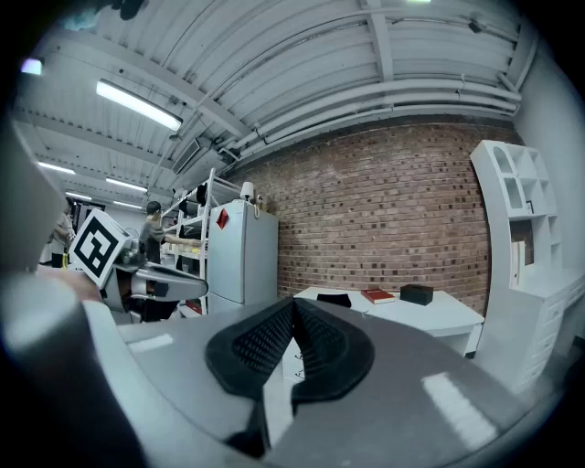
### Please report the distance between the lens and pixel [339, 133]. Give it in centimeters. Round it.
About 138 cm.

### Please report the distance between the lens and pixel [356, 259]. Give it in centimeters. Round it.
About 117 cm.

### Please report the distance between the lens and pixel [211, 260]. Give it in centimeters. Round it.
About 121 cm.

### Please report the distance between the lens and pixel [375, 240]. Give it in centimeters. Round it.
About 111 cm.

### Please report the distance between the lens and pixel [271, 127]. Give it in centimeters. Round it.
About 137 cm.

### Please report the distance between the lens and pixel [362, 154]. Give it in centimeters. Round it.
About 123 cm.

